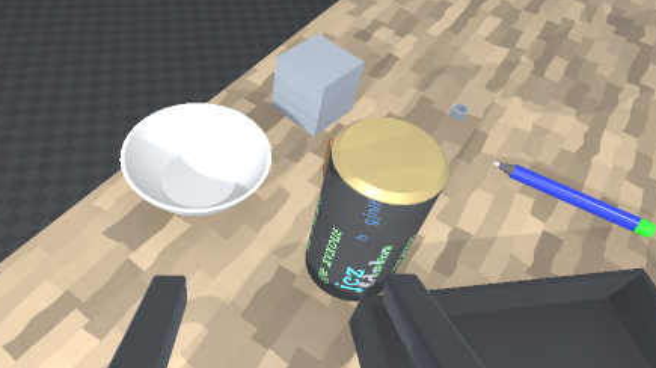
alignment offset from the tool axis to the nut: Right by 18.7 cm / up by 1.9 cm
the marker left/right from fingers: Right by 26.3 cm
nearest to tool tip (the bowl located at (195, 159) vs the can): The can
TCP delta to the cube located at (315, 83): Right by 3.9 cm / up by 4.9 cm / forward by 28.3 cm
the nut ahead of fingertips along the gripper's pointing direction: 33.7 cm
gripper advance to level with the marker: 25.1 cm
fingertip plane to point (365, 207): 11.1 cm
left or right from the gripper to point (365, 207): Right
